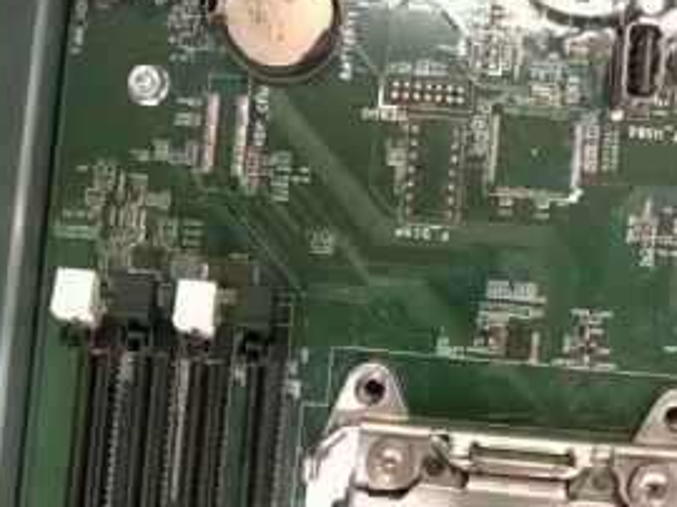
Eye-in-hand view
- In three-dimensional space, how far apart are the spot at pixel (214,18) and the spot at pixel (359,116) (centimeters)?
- Somewhere around 3.1 cm.
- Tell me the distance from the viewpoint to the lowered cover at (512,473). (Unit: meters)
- 0.172 m, roughly.
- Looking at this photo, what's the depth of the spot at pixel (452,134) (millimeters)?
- About 183 mm.
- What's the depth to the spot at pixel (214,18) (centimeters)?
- Roughly 18.2 cm.
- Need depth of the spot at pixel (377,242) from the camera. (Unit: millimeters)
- Roughly 183 mm.
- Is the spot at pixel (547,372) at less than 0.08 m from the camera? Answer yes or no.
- no
